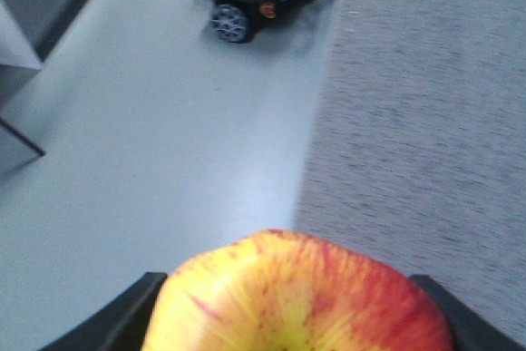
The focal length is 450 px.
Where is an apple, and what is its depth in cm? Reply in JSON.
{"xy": [296, 344], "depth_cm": 8.5}
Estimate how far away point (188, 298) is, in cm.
8.8
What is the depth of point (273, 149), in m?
1.503
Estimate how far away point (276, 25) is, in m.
1.871
